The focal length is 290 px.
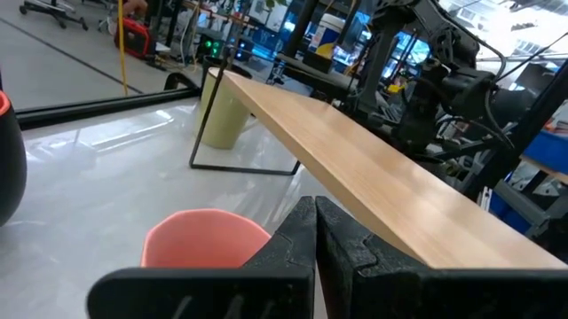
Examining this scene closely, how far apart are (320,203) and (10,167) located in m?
0.220

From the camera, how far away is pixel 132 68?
3.378 metres

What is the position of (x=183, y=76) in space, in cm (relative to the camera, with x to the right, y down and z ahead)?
(-24.9, -20.7, 69.1)

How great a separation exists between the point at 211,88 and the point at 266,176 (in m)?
0.175

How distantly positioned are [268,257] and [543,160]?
3.222m

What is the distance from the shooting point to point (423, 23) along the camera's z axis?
21.85 inches

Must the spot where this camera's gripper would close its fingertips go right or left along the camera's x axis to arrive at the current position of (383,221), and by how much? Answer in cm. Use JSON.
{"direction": "right", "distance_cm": 5.2}

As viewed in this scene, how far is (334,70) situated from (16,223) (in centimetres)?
114.2

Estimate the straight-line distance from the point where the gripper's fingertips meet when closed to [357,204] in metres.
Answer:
0.095

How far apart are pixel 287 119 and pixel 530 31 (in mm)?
5014

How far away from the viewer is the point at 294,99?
0.406m

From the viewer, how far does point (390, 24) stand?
662mm

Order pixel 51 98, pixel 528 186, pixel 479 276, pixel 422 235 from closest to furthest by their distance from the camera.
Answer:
1. pixel 479 276
2. pixel 422 235
3. pixel 51 98
4. pixel 528 186

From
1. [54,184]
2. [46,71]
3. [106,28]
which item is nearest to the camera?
[54,184]

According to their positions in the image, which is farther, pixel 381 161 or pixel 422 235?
pixel 381 161

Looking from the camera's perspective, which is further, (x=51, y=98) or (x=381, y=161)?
(x=51, y=98)

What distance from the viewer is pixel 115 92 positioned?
2659 mm

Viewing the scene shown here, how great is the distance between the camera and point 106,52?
135.73 inches

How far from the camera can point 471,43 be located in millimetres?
500

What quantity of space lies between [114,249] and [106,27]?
511.0 centimetres

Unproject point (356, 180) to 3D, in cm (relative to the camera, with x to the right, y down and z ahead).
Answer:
(5.5, 1.4, 22.5)

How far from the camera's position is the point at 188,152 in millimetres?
470

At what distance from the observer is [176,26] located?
12.822ft

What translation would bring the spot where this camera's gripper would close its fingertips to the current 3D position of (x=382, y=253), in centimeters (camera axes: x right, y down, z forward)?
(1.1, 0.1, -4.7)

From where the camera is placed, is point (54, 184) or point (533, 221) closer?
point (54, 184)

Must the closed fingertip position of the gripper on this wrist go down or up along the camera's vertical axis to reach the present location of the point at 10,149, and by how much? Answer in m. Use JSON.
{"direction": "up", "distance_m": 0.028}

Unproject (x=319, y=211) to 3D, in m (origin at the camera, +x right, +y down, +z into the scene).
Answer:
(0.010, 0.015, 0.089)
